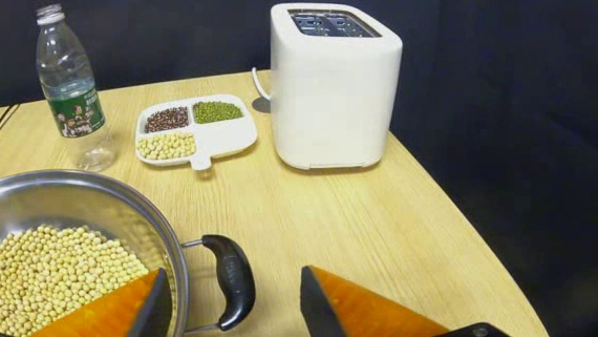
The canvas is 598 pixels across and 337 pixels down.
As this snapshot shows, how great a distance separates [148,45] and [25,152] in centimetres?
33.9

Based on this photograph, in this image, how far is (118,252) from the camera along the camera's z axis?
0.26 metres

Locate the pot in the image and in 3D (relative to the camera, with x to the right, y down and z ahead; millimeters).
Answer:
(35, 257), at (-233, 105, 231)

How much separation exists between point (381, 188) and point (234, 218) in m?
0.16

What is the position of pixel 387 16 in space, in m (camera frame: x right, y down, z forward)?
(0.208, -0.360, 0.646)

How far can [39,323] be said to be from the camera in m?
0.18

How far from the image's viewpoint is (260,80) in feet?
1.80

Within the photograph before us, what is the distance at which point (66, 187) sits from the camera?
0.797 feet

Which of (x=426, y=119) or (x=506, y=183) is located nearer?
(x=506, y=183)

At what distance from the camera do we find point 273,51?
36.0 centimetres

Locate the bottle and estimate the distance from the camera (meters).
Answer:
(68,78), 0.269 meters

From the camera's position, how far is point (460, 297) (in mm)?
245

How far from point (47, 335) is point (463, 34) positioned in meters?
0.79

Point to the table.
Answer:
(398,236)

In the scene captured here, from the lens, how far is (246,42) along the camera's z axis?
2.058ft

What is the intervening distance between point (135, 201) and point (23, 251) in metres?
0.15

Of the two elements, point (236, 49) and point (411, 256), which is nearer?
point (411, 256)

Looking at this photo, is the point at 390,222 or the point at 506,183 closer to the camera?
the point at 390,222

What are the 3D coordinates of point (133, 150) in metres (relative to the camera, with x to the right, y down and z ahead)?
(-0.207, -0.022, 0.389)

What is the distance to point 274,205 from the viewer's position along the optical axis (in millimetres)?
329
